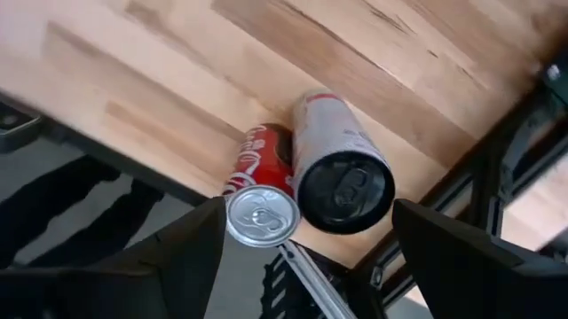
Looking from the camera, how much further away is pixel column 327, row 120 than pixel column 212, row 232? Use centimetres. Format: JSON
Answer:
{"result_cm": 11.3}
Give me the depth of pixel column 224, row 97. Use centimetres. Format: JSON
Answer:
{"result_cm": 29.4}
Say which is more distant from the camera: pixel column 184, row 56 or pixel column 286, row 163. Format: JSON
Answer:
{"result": "pixel column 184, row 56"}
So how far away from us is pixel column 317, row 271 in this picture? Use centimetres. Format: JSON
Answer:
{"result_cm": 35.1}
